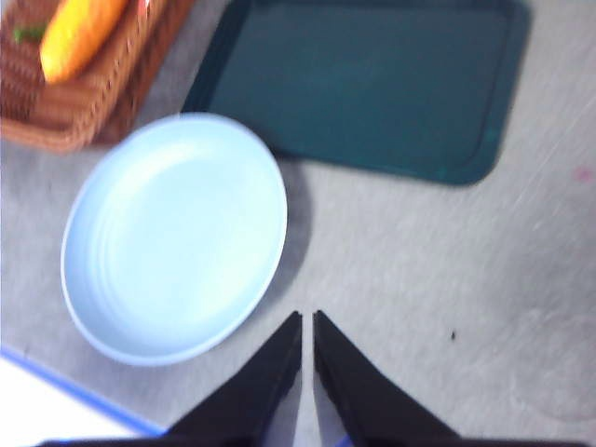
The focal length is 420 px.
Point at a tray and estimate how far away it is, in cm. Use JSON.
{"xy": [372, 84], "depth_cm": 33.0}
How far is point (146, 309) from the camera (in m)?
0.336
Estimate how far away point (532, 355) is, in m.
0.245
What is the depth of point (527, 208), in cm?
27.0
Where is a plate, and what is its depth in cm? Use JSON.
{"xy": [172, 237], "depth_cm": 34.9}
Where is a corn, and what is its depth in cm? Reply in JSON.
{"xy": [79, 32], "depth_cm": 39.6}
